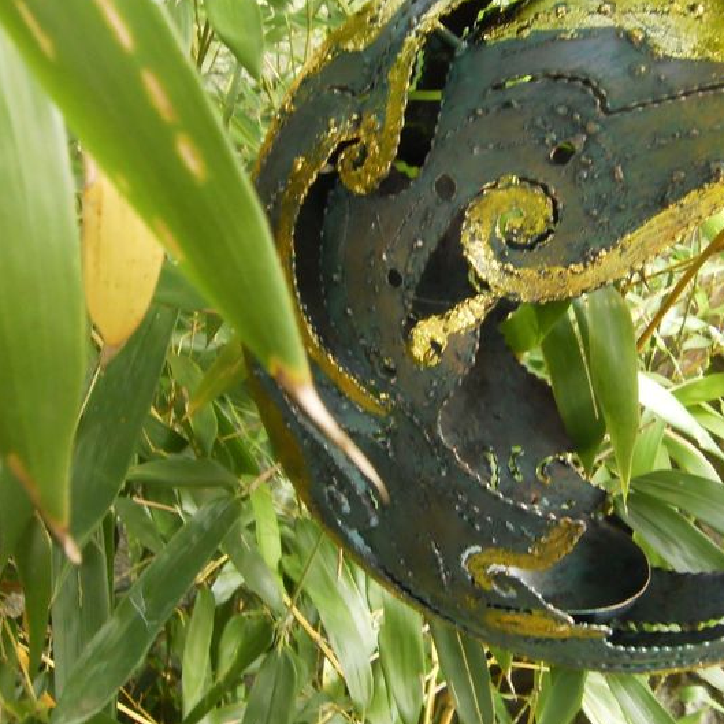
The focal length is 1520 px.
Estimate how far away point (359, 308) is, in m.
0.783
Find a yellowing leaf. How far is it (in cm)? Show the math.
Pixel: (117, 263)
Edge pixels: (103, 173), (122, 345)
Apparent size = √((122 - 103)² + (345 - 173)²) = 173 px
Real size ≈ 6.8 cm
Depth = focal length · real size / apparent size = 1520 · 6.8 / 173 = 59.7 cm
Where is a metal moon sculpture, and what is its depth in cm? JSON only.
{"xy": [549, 226], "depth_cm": 74.9}
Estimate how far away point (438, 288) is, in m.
0.803
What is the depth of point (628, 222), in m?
0.743
